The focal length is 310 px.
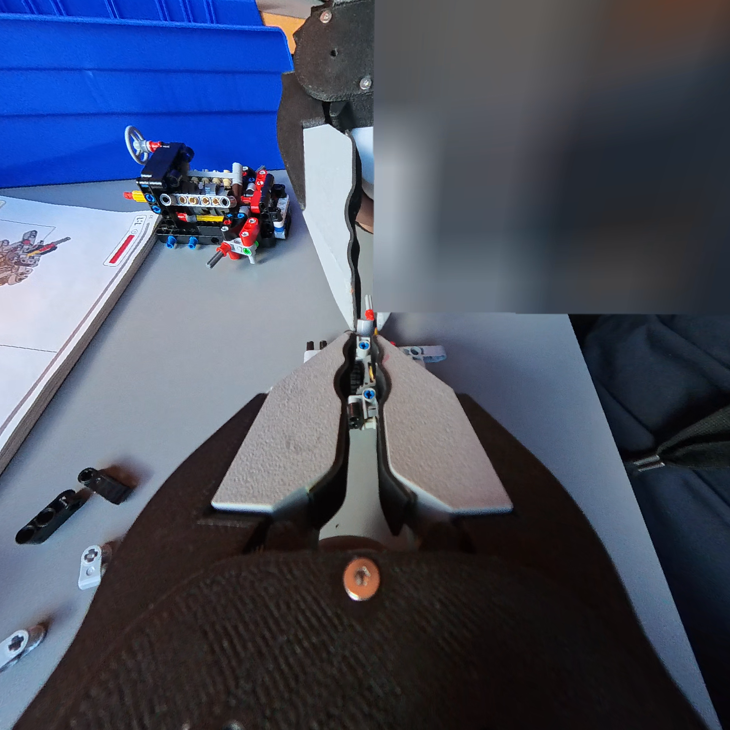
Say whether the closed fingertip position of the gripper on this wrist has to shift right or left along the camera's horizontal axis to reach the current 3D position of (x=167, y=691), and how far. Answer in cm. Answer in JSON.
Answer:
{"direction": "left", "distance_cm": 2.5}

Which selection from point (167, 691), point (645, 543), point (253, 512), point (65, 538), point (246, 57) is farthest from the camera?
point (246, 57)

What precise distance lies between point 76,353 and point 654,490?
0.368 m

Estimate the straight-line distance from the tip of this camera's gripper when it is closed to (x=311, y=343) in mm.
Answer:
53

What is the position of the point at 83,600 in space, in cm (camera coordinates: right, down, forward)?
(-11.7, 9.8, 12.8)

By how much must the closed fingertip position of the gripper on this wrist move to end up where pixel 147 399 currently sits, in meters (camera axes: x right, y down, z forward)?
(-0.124, 0.035, 0.022)

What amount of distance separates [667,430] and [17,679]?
34.4 centimetres

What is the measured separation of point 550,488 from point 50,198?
38.9 cm

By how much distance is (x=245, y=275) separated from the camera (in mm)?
230

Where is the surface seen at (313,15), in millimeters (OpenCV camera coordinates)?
(-25, -170, 149)

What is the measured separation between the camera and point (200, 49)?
0.216m

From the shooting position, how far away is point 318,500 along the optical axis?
0.227 ft

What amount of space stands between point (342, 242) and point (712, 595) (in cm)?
28.7

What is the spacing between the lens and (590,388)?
0.209 metres

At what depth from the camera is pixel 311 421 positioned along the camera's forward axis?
8.5 centimetres

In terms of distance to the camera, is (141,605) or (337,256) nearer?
(141,605)

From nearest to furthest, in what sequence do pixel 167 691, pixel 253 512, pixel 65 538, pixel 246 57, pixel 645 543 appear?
pixel 167 691 < pixel 253 512 < pixel 65 538 < pixel 645 543 < pixel 246 57

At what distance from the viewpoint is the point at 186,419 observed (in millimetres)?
171

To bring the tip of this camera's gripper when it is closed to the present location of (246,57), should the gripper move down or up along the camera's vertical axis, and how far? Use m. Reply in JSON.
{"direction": "up", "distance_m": 0.212}

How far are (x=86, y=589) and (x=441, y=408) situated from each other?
167 mm

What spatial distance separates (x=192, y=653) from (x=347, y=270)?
0.436ft

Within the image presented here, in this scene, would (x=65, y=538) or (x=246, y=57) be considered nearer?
(x=65, y=538)

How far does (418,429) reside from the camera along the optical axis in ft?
0.272

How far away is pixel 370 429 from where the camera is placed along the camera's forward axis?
17.8cm

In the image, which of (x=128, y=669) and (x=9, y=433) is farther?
(x=9, y=433)

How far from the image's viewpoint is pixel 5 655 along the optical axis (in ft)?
0.367

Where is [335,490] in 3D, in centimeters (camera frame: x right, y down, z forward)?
(-0.7, 3.0, 7.2)
